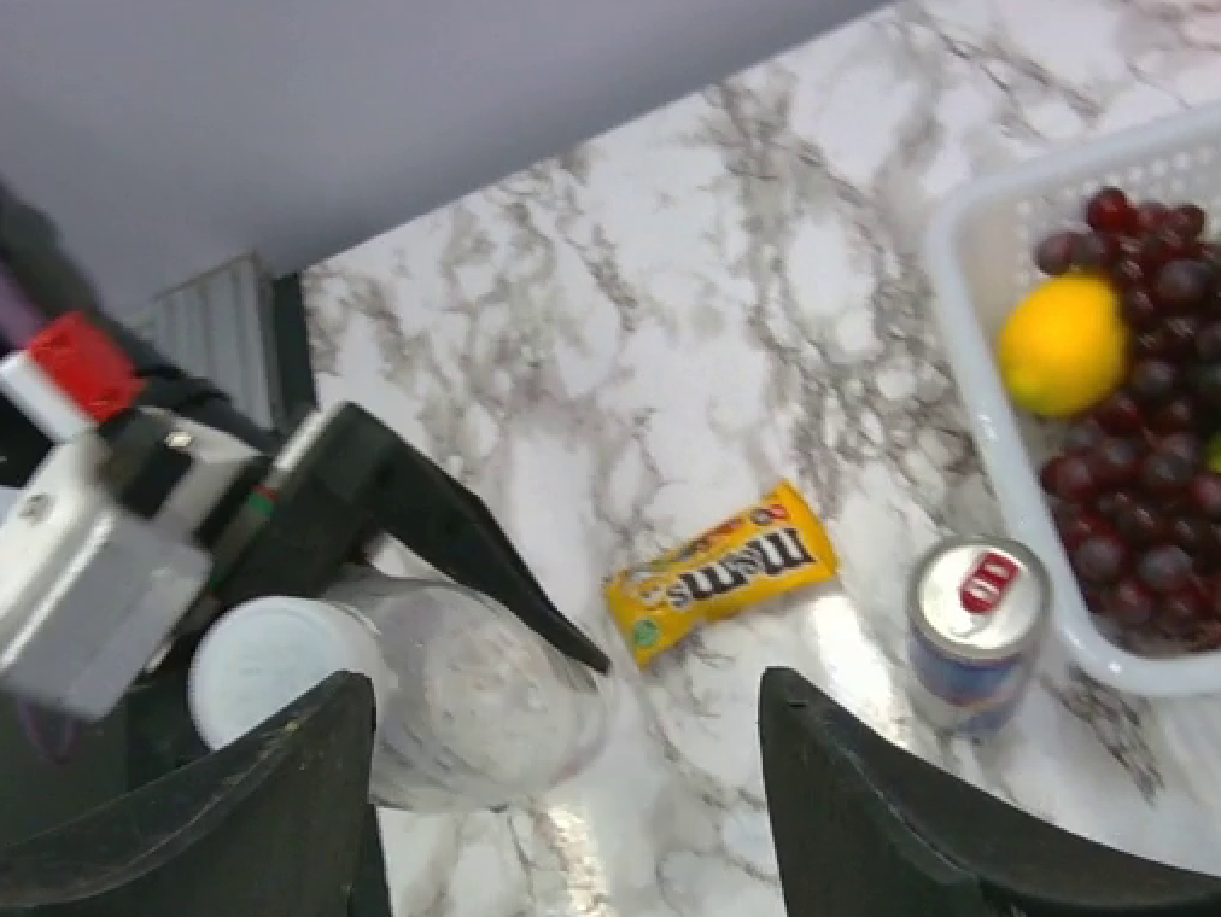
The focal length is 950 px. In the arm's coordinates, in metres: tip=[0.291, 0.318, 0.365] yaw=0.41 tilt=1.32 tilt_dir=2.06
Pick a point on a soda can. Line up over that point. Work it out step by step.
Soda can: pixel (980, 623)
Spot straight below the gripper: (789, 900)
Error right in the image: about 0.091 m
Error up in the image: about 0.082 m
Image right, in the arm's axes = (cos(yaw), sin(yaw)) = (cos(0.41), sin(0.41)) = (0.917, 0.399)
Image up, in the arm's axes = (-sin(yaw), cos(yaw)) = (-0.399, 0.917)
Move = error right * image right + error up * image up = 0.091 * (0.917, 0.399) + 0.082 * (-0.399, 0.917) = (0.051, 0.112) m
Target = tip + move = (0.291, 0.318) + (0.051, 0.112) = (0.342, 0.430) m
Length of the move = sqrt(0.051^2 + 0.112^2) = 0.123 m
Lined up already (within 0.02 m)? 0.123 >= 0.02, so no
